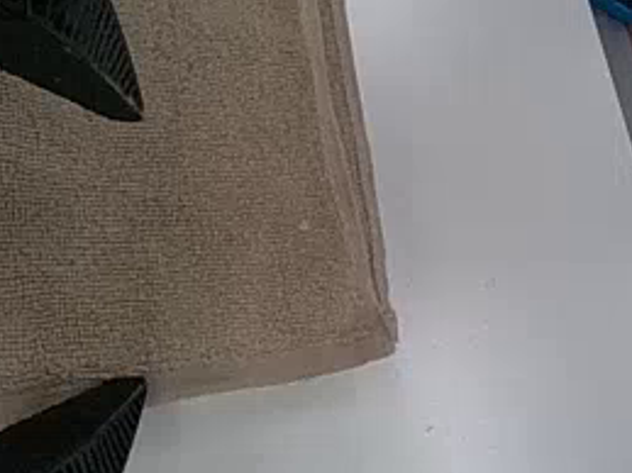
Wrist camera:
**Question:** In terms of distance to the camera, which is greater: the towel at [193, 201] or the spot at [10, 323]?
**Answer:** The towel at [193, 201].

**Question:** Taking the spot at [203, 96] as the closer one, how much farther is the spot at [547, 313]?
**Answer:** About 0.062 m.

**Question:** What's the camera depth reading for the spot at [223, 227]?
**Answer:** About 0.219 m.

